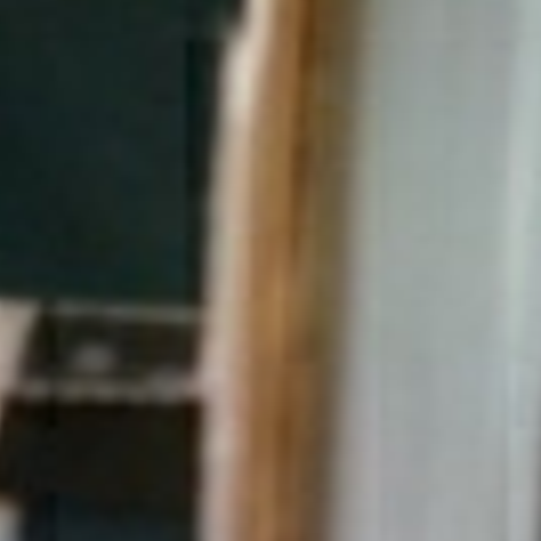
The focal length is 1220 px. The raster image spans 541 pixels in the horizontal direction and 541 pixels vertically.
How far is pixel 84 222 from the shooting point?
588mm

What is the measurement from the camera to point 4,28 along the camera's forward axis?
54.8cm

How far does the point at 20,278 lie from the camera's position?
0.616 meters

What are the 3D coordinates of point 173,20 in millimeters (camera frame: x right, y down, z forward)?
(-41, -107, 516)

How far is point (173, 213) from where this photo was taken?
56.8cm

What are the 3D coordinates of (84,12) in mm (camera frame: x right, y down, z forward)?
(-81, -113, 529)

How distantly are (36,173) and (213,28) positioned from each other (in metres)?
0.126

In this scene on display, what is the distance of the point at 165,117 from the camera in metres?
0.543

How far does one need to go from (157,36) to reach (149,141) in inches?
2.03

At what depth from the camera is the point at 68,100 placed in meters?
0.556

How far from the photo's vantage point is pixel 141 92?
541 millimetres

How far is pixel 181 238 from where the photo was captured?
574mm
